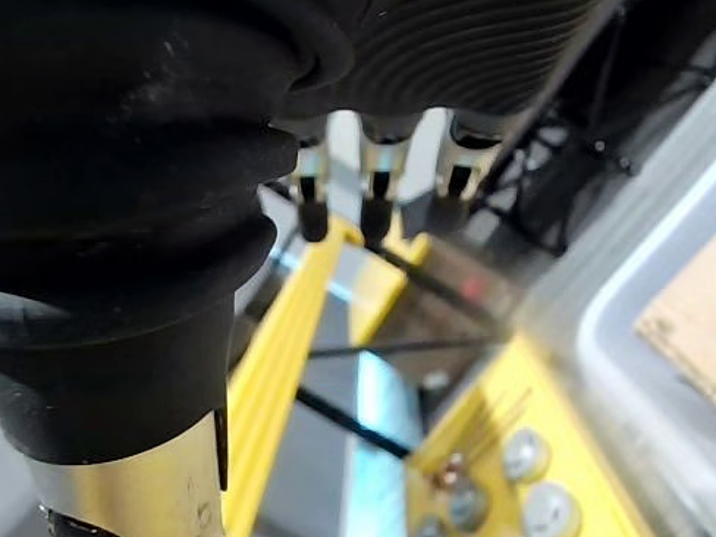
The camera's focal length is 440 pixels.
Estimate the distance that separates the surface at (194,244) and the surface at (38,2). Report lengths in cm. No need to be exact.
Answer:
3 cm
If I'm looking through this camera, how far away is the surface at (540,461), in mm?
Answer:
715 mm
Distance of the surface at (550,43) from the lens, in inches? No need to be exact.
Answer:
3 in
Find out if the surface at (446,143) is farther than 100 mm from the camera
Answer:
yes
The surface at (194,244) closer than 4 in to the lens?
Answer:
yes
